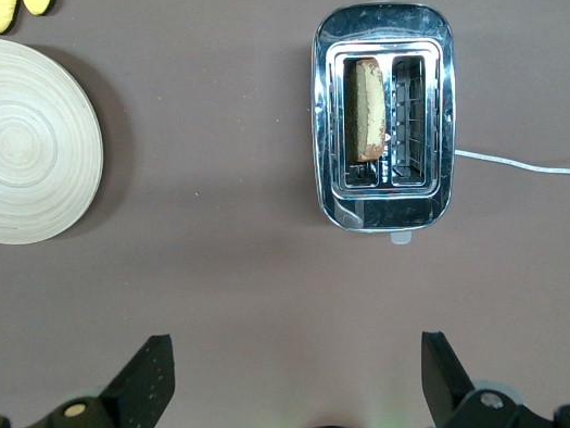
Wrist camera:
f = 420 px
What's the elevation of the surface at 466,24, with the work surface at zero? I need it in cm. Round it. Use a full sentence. The surface at 466,24 is 0 centimeters above the work surface.
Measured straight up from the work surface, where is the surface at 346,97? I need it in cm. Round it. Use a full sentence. Relative to the work surface, the height of the surface at 346,97 is 16 centimeters.
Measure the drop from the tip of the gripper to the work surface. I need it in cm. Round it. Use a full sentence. To bring its tips level with the work surface, the hand must descend 49 centimeters.
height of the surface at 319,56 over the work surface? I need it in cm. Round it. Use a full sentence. Relative to the work surface, the height of the surface at 319,56 is 18 centimeters.
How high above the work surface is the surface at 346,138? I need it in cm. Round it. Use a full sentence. Measured up from the work surface, the surface at 346,138 is at 17 centimeters.
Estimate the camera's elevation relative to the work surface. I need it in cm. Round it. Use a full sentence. The lens's height over the work surface is 64 centimeters.
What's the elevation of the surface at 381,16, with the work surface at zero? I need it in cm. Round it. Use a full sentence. Relative to the work surface, the height of the surface at 381,16 is 18 centimeters.
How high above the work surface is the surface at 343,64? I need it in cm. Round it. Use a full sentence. Measured up from the work surface, the surface at 343,64 is at 16 centimeters.
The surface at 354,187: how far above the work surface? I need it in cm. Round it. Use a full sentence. The surface at 354,187 is 17 centimeters above the work surface.
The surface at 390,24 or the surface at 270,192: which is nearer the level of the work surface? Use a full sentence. Of the surface at 390,24 and the surface at 270,192, the surface at 270,192 is lower.
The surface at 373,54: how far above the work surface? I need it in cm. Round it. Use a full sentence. Relative to the work surface, the height of the surface at 373,54 is 18 centimeters.
